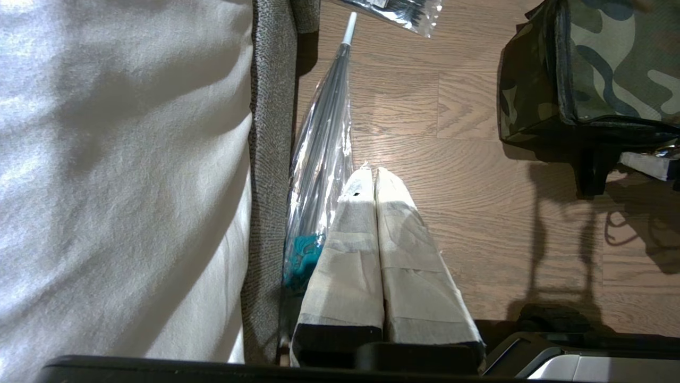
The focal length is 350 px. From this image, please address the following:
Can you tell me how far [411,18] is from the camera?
0.662 meters

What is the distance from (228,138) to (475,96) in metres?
0.544

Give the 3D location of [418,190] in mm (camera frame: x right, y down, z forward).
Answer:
(144, -11, 634)

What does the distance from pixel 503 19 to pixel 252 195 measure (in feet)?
2.052

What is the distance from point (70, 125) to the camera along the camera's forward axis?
0.115 meters

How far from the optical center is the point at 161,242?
0.552 ft

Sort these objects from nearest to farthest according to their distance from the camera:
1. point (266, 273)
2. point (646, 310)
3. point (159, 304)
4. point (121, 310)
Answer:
point (121, 310), point (159, 304), point (266, 273), point (646, 310)

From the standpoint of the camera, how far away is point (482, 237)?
0.626 m

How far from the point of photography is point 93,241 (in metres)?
0.128

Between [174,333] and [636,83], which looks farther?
[636,83]

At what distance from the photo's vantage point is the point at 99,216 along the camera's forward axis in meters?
0.129

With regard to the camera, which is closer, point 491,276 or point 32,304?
point 32,304

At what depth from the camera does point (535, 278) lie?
2.034 feet

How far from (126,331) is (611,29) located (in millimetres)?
628

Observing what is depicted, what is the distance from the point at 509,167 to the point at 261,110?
49.8 centimetres

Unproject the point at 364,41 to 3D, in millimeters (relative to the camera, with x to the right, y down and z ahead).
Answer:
(47, -297, 662)

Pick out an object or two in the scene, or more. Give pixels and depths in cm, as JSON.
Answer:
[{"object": "bag", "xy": [611, 64], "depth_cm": 46.7}]

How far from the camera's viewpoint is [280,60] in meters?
0.399
